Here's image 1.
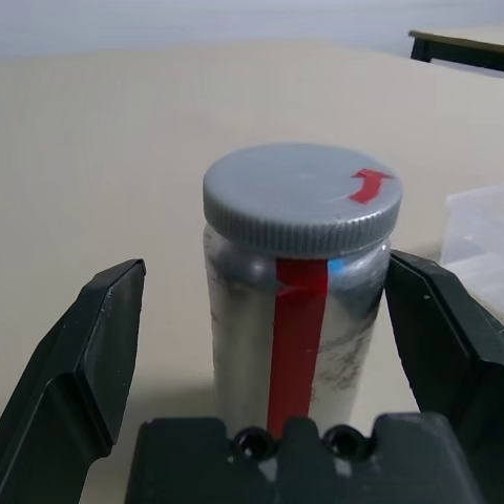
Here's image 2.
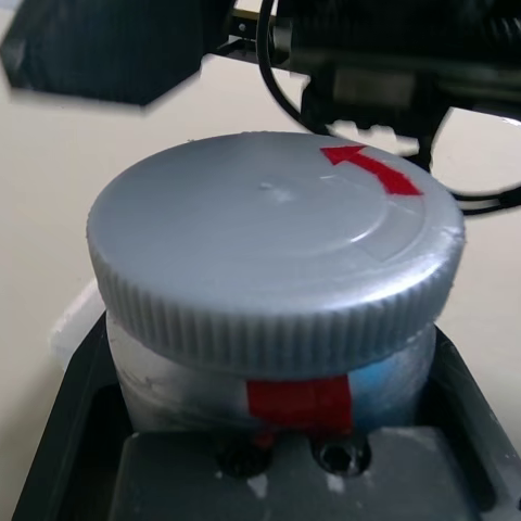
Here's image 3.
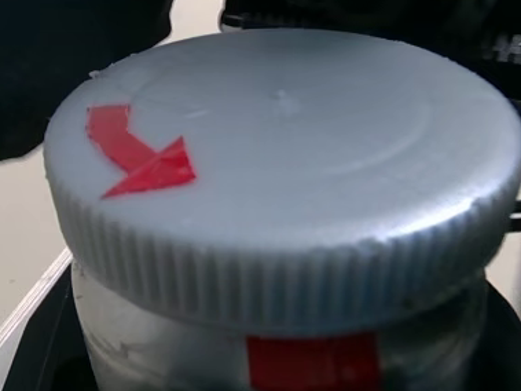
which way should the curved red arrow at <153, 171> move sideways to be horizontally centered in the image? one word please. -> right
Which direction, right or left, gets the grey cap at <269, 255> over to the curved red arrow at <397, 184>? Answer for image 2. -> right
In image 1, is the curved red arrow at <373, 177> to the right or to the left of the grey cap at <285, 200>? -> right
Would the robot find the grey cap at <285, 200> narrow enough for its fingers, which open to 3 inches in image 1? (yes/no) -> yes
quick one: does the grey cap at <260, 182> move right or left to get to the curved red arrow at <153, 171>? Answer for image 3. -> left
